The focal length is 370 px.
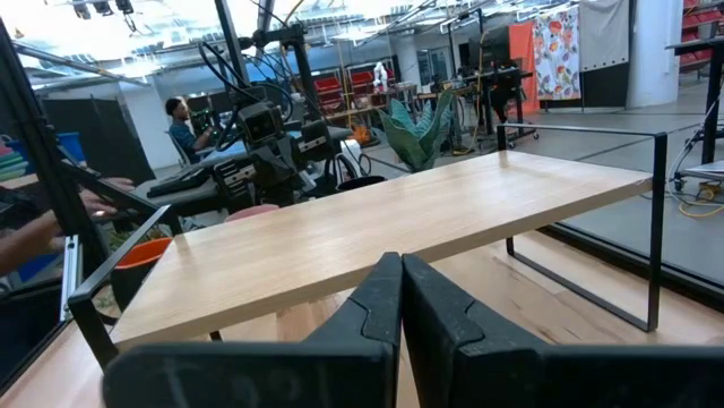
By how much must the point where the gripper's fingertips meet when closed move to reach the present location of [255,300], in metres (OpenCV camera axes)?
(-0.078, 0.043, 0.127)

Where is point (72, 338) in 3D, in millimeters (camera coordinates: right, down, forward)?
(-495, 230, 629)

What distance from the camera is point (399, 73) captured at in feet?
12.442

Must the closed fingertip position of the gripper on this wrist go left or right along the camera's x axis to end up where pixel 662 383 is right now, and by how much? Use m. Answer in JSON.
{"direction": "right", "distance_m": 0.019}

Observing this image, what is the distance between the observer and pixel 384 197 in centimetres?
39.1

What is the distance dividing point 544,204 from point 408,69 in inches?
148.43

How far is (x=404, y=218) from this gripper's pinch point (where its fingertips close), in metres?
0.218

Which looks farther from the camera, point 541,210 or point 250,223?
point 250,223

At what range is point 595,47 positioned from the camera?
144.63 inches

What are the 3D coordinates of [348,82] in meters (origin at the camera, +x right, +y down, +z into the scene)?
(-0.114, -1.148, 3.484)

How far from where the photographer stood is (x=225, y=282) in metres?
0.271

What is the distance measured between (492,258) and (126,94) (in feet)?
12.144

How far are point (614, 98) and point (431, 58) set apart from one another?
2002 millimetres

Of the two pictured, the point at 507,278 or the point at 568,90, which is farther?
the point at 568,90

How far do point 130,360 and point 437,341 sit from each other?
0.049m

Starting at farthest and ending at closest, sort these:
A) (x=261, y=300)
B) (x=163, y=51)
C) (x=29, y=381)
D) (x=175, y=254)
(x=163, y=51) → (x=29, y=381) → (x=175, y=254) → (x=261, y=300)

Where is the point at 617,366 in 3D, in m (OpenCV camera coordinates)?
(0.025, 0.016, 0.035)

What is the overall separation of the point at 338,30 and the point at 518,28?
5.959 feet

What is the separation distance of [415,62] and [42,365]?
376.9cm

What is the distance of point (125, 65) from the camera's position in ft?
10.395

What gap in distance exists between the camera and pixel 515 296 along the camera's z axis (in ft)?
1.359

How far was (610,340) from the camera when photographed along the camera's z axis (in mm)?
332

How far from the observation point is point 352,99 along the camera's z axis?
3.517 m

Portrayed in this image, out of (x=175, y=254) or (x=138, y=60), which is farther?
(x=138, y=60)

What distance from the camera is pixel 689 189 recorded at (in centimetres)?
286.8

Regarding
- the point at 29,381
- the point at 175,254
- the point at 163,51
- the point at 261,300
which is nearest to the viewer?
the point at 261,300

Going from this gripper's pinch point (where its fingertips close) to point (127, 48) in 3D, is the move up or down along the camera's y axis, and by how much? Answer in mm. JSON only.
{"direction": "up", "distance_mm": 1343}
